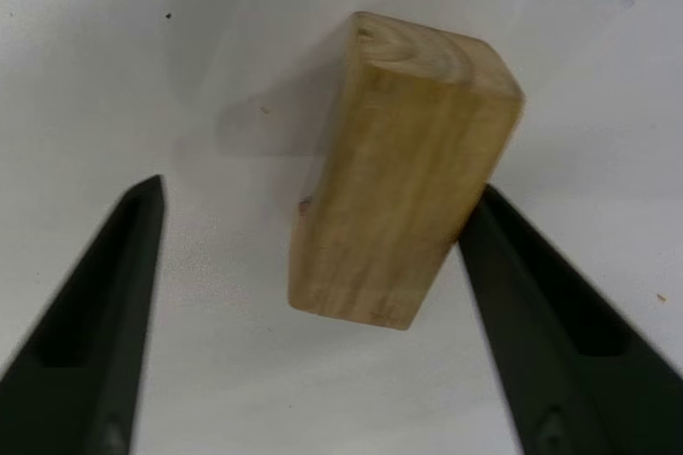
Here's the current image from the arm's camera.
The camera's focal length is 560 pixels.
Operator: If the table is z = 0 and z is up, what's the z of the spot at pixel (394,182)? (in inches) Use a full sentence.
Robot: Relative to the table, the height of the spot at pixel (394,182) is 1.2 in.
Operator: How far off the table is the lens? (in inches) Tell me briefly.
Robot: The camera is 4.8 in above the table.
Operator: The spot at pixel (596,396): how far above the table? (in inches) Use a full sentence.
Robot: Measured up from the table, the spot at pixel (596,396) is at 2.8 in.
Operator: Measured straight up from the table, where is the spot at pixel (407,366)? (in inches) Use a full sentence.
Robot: Relative to the table, the height of the spot at pixel (407,366) is 0.0 in.
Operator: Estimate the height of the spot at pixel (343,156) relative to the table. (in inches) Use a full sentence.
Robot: Relative to the table, the height of the spot at pixel (343,156) is 1.1 in.
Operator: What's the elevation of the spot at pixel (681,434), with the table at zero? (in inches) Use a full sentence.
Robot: Relative to the table, the height of the spot at pixel (681,434) is 3.0 in.
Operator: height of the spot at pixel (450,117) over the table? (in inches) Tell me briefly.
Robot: The spot at pixel (450,117) is 1.1 in above the table.
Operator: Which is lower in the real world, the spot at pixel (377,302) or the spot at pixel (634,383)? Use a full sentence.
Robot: Of the spot at pixel (377,302) and the spot at pixel (634,383), the spot at pixel (377,302) is lower.
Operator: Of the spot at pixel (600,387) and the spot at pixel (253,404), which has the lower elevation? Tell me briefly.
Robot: The one that's lower is the spot at pixel (253,404).
